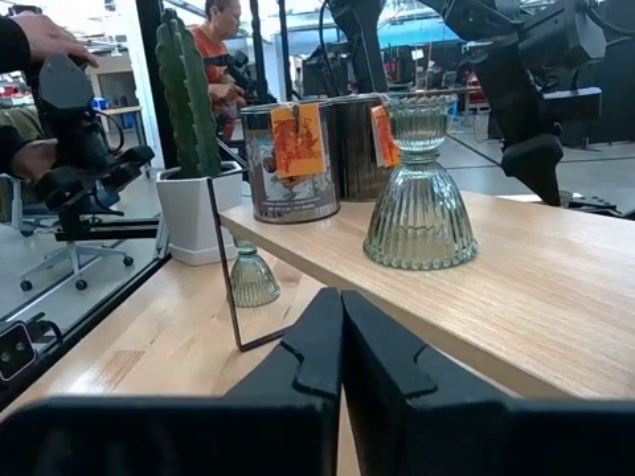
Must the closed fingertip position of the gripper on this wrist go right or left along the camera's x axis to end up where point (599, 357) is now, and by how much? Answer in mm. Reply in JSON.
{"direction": "right", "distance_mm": 97}

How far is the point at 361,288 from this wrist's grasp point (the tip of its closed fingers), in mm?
124

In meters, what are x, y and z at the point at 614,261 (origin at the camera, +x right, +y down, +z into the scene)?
(0.162, 0.013, 0.237)

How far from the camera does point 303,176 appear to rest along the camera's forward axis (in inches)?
13.00

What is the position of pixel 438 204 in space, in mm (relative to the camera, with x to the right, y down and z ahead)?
(69, -19, 249)

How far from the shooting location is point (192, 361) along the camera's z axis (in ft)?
1.394

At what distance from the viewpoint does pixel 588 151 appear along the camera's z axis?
4681 millimetres

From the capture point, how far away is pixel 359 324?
85mm

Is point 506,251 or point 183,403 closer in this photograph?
point 183,403

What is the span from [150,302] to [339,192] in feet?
1.065

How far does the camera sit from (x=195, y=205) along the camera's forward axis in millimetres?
638

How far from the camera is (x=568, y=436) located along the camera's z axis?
0.115ft

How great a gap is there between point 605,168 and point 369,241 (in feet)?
15.046

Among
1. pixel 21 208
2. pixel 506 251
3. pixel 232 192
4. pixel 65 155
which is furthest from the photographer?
pixel 21 208

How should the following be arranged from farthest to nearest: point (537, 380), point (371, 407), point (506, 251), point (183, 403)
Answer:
point (506, 251) > point (537, 380) > point (371, 407) > point (183, 403)

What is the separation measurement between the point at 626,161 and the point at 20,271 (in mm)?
5216

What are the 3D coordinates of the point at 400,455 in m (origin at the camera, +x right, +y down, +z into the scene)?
(0.012, 0.032, 0.063)

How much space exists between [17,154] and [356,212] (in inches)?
17.83

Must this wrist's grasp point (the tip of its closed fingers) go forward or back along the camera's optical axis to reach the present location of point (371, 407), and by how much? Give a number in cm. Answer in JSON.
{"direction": "back", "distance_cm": 3.3}

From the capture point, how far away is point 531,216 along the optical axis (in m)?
0.321

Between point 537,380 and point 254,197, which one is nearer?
point 537,380

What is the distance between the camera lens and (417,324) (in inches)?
7.90

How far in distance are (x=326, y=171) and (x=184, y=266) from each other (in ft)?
1.344

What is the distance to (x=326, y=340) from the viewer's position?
0.251ft

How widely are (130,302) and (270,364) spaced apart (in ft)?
1.824

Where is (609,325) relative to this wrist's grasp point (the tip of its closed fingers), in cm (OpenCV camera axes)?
(11.3, 1.8, 7.0)

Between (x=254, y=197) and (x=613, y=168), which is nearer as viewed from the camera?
(x=254, y=197)
